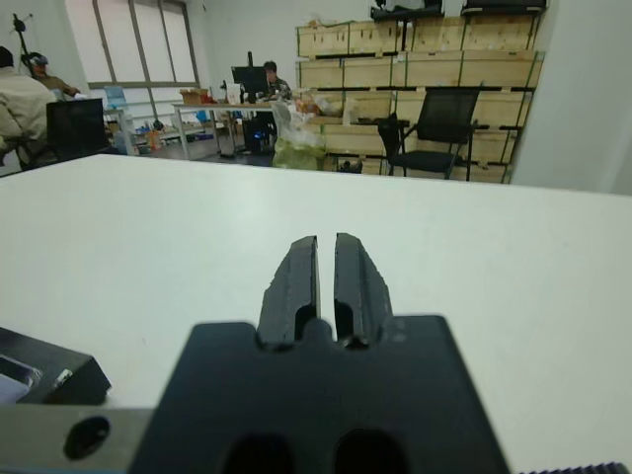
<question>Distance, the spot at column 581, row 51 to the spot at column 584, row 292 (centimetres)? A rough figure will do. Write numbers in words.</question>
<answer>two hundred forty-eight centimetres</answer>
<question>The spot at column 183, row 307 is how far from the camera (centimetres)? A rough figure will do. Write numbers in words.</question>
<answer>twenty-four centimetres</answer>
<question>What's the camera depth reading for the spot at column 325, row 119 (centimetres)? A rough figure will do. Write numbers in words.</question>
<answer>two hundred seventy-six centimetres</answer>
